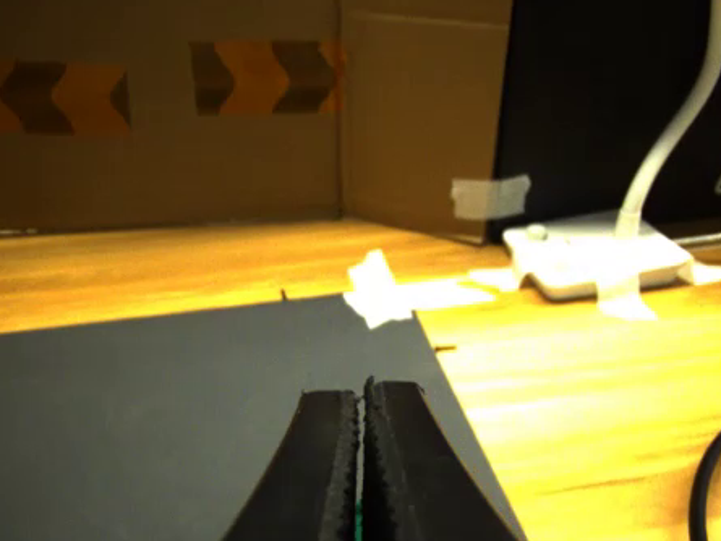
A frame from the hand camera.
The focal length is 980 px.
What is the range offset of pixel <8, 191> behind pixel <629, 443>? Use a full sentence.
Pixel <8, 191> sits deeper in the scene than pixel <629, 443>, by 16.6 cm.
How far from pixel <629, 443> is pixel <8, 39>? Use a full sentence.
In the real scene, pixel <8, 39> and pixel <629, 443> are separated by 36.4 cm, point to point.
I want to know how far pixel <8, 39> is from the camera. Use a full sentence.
From the viewpoint of this photo, pixel <8, 39> is 51.5 cm away.
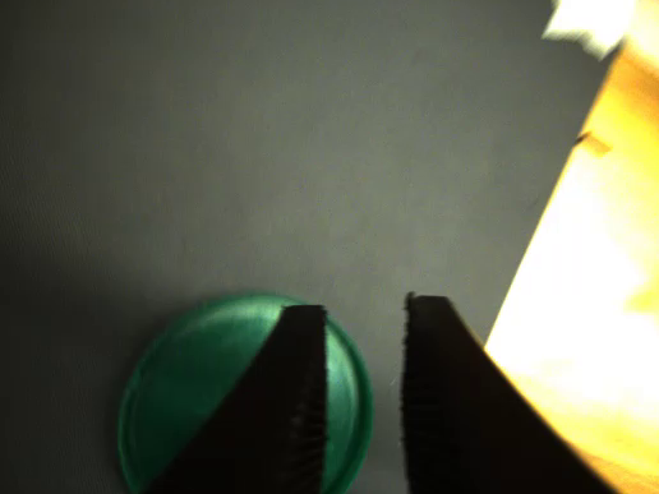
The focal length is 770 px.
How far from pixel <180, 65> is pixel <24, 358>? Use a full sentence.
In the real scene, pixel <24, 358> and pixel <180, 65> are separated by 8.8 cm, point to point.
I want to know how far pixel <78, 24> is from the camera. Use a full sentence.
From the viewpoint of this photo, pixel <78, 24> is 20.4 cm away.
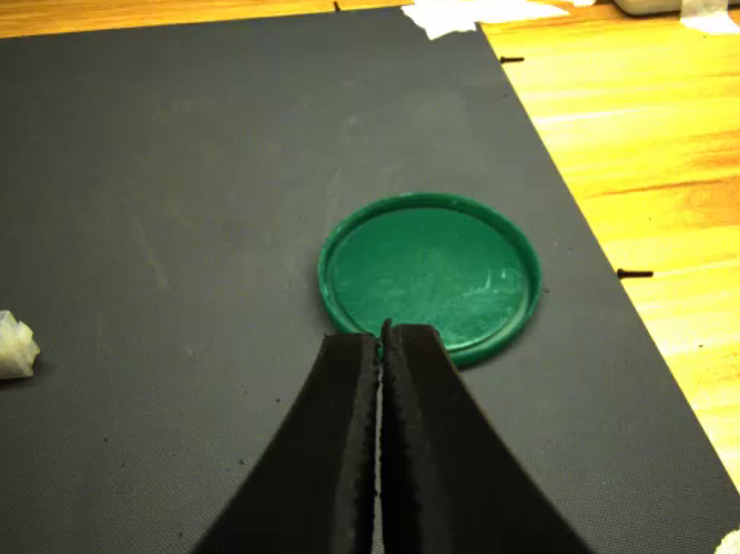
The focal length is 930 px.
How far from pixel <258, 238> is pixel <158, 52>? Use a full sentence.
In the real scene, pixel <158, 52> and pixel <258, 238> are separated by 14.8 cm, point to point.
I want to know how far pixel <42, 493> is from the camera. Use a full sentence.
From the viewpoint of this photo, pixel <42, 493> is 27.5 cm away.
